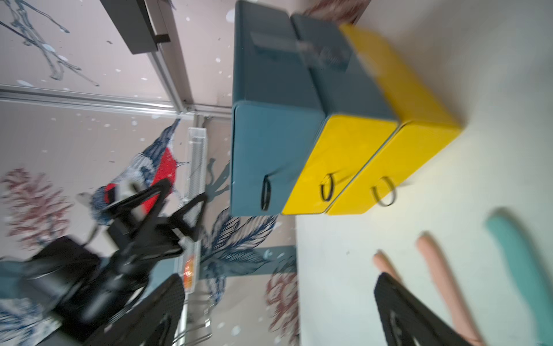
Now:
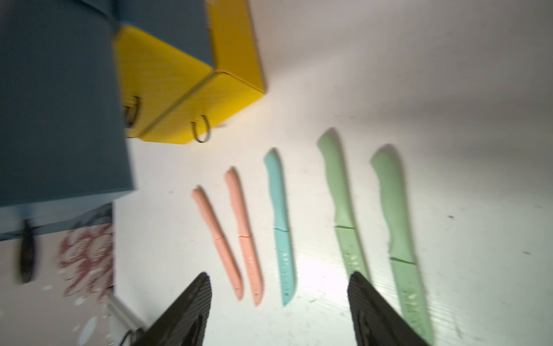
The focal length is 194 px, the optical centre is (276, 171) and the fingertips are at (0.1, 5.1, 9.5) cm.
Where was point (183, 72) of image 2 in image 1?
[370, 138]
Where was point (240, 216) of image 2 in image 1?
[452, 303]
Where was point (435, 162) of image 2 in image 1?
out of view
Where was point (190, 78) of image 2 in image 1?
[376, 141]
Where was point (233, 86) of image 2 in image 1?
[420, 134]
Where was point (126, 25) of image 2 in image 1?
[330, 116]
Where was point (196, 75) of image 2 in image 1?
[382, 136]
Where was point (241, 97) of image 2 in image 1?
[430, 143]
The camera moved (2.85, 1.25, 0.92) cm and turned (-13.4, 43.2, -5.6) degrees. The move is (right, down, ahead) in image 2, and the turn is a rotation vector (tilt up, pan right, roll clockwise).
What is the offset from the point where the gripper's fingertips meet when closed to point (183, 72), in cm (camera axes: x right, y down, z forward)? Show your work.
Match in image 1: (370, 138)
Lens distortion: small
With the camera's turn undone = (370, 138) rotated by (13.4, -43.2, 5.6) degrees = (221, 93)
Shift in x = 221 - 183 = 38 px
Pixels from centre = 221 - 276 = -55 px
Depth = (focal length * move right - pixels from centre * move ahead) / shift = (194 * 2.85 - (-55) * 0.92) / 38 = (552.9 - (-50.6)) / 38 = 603.5 / 38 = 15.9 cm
Right of the camera: about -7.6 cm
Down from the camera: about -7.6 cm
From the fingertips = (right, down, depth) - fingertips = (-7.6, -7.6, 15.9) - (0.1, 5.1, 9.5) = (-7.7, -12.7, 6.4) cm
Would closing now pinch that exact spot? no
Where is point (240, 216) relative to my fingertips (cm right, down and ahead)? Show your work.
Match in image 1: (452, 303)
Lens distortion: small, but non-square pixels can throw off triangulation
Depth by eye: about 25.9 cm
Right of the camera: about -4.9 cm
Down from the camera: about 5.7 cm
From the fingertips = (right, down, depth) - fingertips = (-4.9, 5.7, 25.9) - (0.1, 5.1, 9.5) = (-5.0, 0.6, 16.4) cm
Would closing now pinch that exact spot? no
